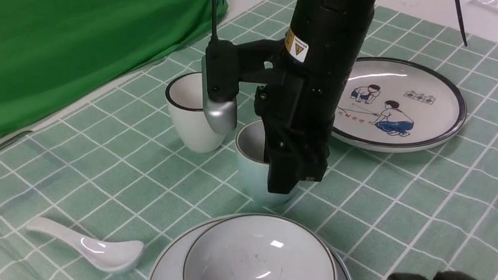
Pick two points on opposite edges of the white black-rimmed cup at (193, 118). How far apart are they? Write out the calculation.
Actual size ≈ 9.2 cm
Edge pixels: (179, 76), (206, 152)
Size in the image = √((206 − 179)² + (152 − 76)²) = 81 px
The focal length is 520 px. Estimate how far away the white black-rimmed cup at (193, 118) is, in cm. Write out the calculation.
Depth = focal length × actual size / size in the image = 520 × 9.2 / 81 = 59.1 cm
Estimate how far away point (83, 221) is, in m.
0.55
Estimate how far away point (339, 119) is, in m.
0.65
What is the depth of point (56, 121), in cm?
67.7
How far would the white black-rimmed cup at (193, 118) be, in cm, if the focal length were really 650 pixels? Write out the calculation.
Depth = focal length × actual size / size in the image = 650 × 9.2 / 81 = 73.8 cm
